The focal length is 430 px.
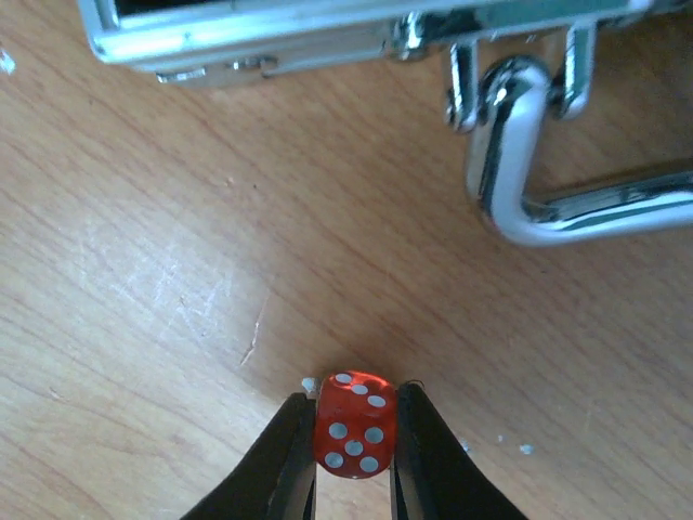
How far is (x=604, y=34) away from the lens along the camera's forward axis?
0.08 m

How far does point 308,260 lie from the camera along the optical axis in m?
0.09

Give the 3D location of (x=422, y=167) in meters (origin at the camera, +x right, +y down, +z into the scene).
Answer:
(0.016, -0.019, 0.087)

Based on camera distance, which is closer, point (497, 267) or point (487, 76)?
point (487, 76)

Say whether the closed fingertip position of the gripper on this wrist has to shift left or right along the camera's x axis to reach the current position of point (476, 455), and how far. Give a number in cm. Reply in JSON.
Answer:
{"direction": "right", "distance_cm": 3.1}

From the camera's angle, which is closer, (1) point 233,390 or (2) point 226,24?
(2) point 226,24

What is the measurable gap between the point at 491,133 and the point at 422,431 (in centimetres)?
4.8

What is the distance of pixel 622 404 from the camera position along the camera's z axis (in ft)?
0.33

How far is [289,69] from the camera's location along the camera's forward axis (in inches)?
3.15

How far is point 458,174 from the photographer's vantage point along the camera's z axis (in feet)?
0.29

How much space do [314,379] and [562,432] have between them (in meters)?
0.06

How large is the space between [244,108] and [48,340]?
0.239ft

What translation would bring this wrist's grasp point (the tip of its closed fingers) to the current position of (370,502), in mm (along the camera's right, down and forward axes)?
(5, 29, 14)

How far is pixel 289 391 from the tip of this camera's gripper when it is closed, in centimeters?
1.6

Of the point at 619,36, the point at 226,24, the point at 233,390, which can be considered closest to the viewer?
the point at 226,24

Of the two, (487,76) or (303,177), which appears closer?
(487,76)

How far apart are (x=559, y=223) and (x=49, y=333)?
0.12 meters

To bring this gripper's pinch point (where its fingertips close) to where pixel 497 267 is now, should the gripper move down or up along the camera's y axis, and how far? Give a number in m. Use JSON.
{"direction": "up", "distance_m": 0.032}

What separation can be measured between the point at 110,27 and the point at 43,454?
10.9 centimetres

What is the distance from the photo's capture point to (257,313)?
97mm

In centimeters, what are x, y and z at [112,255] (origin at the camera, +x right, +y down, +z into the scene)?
(-5.3, -0.1, 9.5)

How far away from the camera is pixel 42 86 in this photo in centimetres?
8.6

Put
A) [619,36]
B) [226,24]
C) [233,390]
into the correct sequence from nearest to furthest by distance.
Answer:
[226,24]
[619,36]
[233,390]

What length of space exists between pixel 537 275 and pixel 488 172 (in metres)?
0.04

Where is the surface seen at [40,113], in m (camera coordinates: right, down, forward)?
(-0.064, -0.030, 0.087)

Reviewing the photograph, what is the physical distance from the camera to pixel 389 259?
0.09m

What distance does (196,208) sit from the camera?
91 mm
